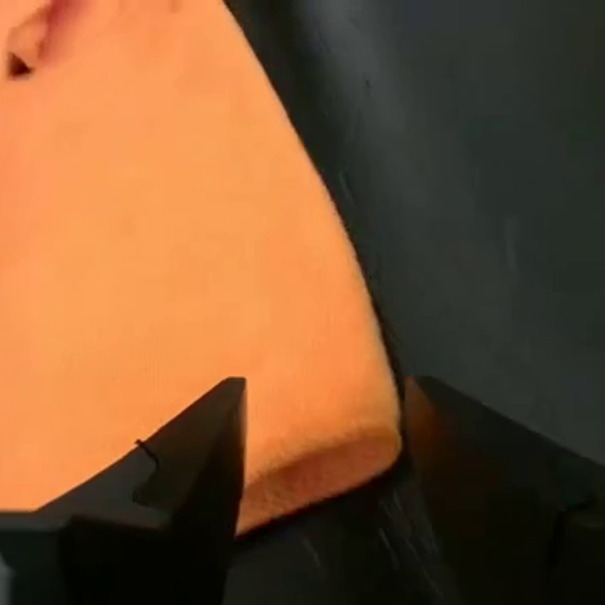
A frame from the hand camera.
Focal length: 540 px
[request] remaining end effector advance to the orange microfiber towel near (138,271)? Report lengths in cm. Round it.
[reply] 9cm
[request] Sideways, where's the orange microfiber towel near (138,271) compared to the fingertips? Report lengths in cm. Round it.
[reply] left 6cm
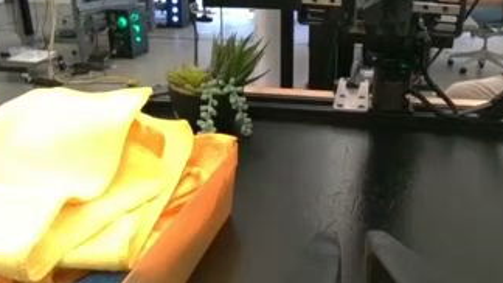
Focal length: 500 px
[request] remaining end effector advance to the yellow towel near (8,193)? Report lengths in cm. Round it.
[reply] 20cm
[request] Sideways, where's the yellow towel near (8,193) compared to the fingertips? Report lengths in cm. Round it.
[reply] left 20cm
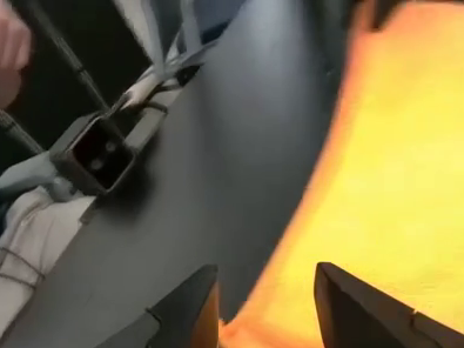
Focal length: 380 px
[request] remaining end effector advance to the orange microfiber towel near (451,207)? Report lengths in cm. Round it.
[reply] 5cm
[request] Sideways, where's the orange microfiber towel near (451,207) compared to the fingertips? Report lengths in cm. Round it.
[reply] right 8cm
